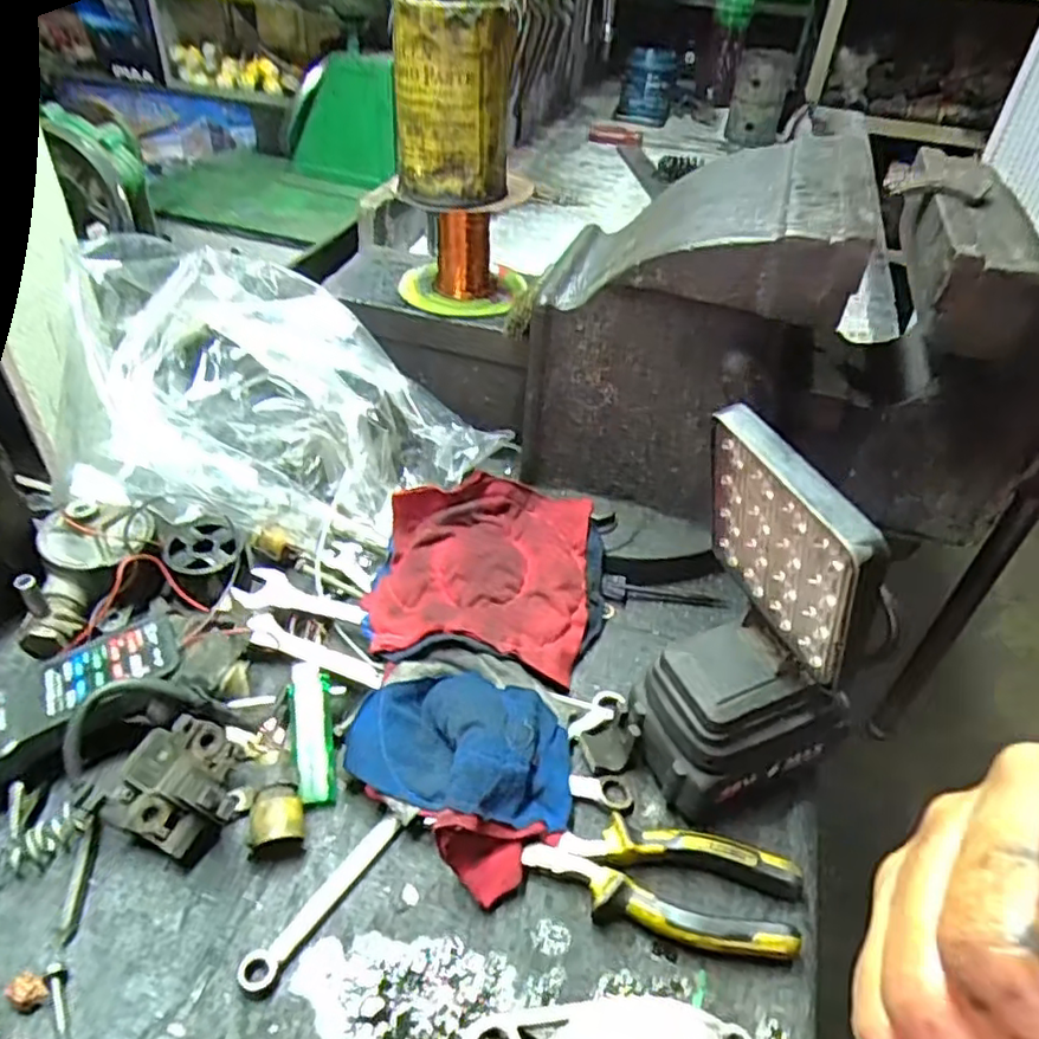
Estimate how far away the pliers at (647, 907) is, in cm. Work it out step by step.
Edge pixels: (521, 854), (802, 934)
Actual size across the view ≈ 15.4 cm
Size in the image = √((802 - 521)² + (934 - 854)²) = 292 px
Focal length ≈ 750 px
Depth = focal length · actual size / size in the image = 750 · 15.4 / 292 = 39.6 cm
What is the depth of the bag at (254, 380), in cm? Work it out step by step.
Edge pixels: (65, 353), (509, 443)
Actual size across the view ≈ 32.6 cm
Size in the image = √((509 - 65)² + (443 - 353)²) = 453 px
Depth = focal length · actual size / size in the image = 750 · 32.6 / 453 = 54.0 cm
